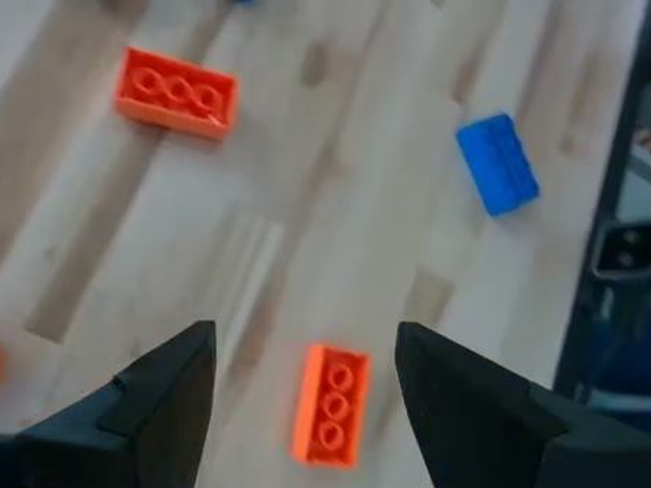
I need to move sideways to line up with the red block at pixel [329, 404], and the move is 0.9 in to the right.
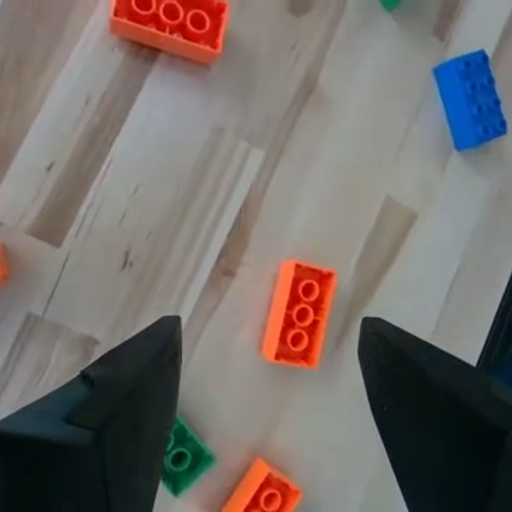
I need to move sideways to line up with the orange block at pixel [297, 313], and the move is 1.2 in to the right.
